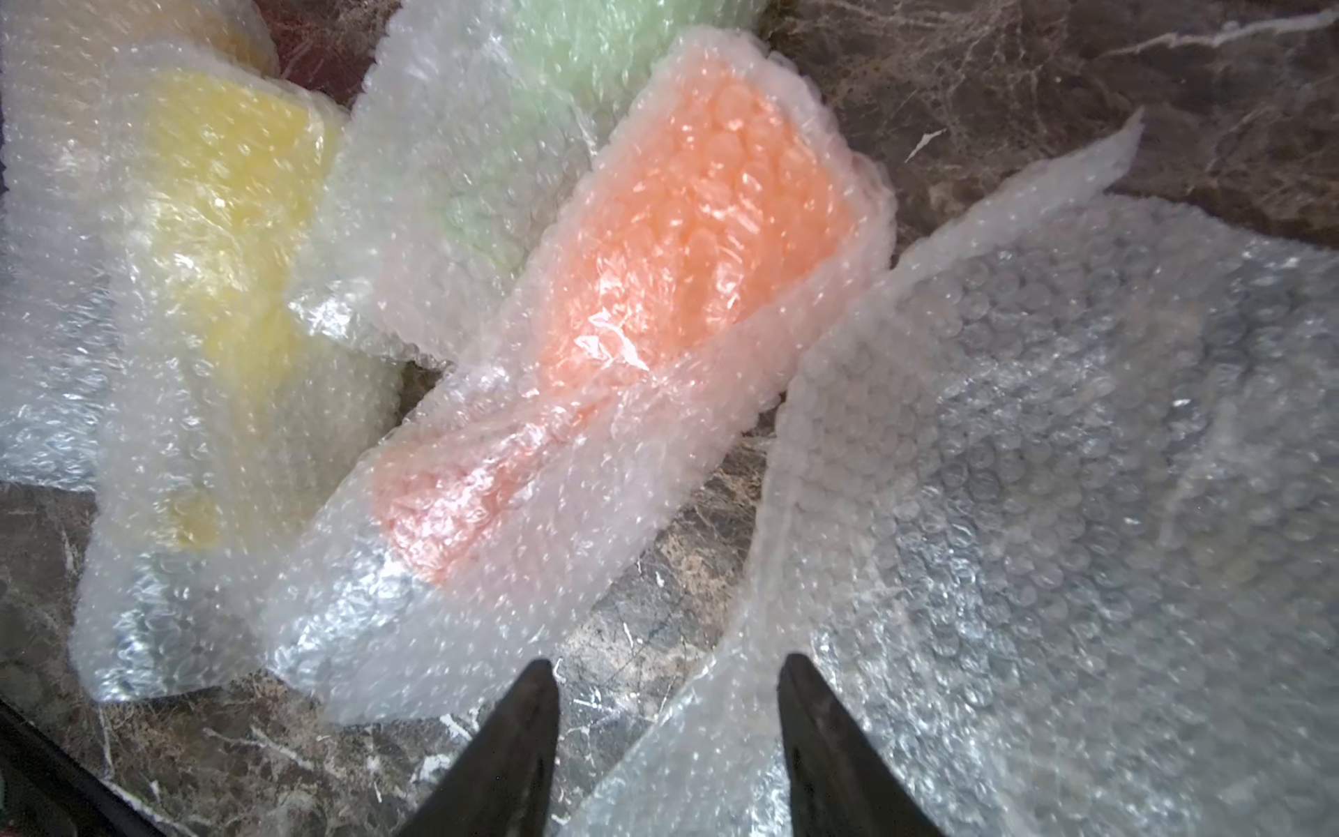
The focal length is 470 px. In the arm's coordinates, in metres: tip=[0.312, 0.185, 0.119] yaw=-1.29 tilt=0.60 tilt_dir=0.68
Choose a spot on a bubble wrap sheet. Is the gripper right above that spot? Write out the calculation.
Bubble wrap sheet: pixel (713, 245)
Spot straight below the gripper: (734, 567)
Offset right in the picture ≈ 0.005 m (measured in the arm's xy plane; from this camera angle, the point appears left of the landing spot)
Offset up in the picture ≈ 0.094 m
Picture right, in the arm's axes = (cos(yaw), sin(yaw)) = (cos(-1.29), sin(-1.29)) = (0.277, -0.961)
Picture up, in the arm's axes = (-sin(yaw), cos(yaw)) = (0.961, 0.277)
Move = offset right · picture right + offset up · picture up = 0.005 · (0.277, -0.961) + 0.094 · (0.961, 0.277) = (0.092, 0.021) m
Goal = tip + move = (0.312, 0.185) + (0.092, 0.021) = (0.404, 0.206) m
Distance to move = √(0.092² + 0.021²) = 0.094 m
Lined up (within 0.02 m)? 0.094 ≥ 0.02, so no
